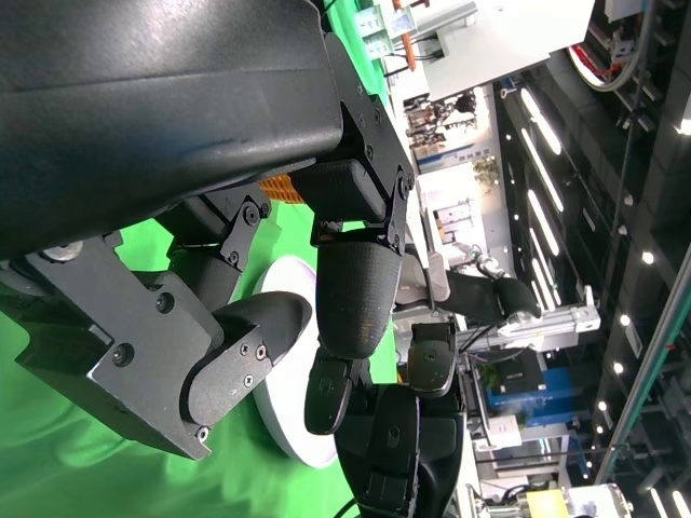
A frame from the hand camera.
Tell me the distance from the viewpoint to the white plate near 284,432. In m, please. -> Around 0.322 m
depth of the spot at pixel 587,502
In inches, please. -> Around 49.3 in
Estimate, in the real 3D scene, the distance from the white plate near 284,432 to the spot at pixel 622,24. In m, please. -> Around 5.005 m
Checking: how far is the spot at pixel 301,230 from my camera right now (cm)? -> Around 51.8 cm
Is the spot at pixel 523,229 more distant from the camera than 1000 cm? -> No
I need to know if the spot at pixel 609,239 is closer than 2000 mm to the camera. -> No
